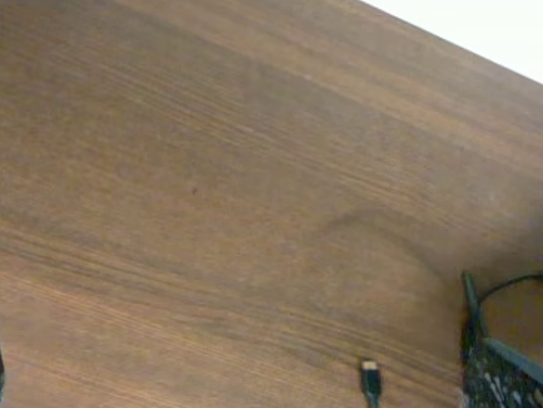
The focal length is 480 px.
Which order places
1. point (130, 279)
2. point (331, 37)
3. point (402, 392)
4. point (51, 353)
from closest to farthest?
1. point (51, 353)
2. point (130, 279)
3. point (402, 392)
4. point (331, 37)

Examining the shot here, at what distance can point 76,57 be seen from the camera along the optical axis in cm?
43.1

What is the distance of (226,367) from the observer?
0.381m

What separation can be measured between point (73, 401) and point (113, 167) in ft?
0.606

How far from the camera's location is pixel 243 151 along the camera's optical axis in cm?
45.4

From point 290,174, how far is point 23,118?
242mm

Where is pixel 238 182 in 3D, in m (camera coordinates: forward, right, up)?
(0.441, -0.031, 0.020)

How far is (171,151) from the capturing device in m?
0.430

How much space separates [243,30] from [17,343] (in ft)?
1.191

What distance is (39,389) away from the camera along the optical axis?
332 millimetres

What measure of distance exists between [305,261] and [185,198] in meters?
0.120

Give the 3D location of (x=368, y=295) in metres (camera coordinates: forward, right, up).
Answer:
(0.444, 0.086, -0.082)

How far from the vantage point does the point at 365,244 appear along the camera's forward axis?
462 millimetres

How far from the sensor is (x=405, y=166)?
511 mm

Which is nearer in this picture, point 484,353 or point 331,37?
point 484,353

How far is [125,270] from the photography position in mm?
380

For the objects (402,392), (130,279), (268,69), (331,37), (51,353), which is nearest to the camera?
(51,353)

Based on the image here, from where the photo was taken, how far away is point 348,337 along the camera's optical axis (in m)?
0.424

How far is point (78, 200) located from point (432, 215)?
0.340m

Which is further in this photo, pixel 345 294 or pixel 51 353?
pixel 345 294

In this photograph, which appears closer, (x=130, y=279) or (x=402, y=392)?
(x=130, y=279)

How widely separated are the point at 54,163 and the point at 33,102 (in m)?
0.061

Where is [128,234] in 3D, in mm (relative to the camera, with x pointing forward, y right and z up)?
(391, -118, -25)
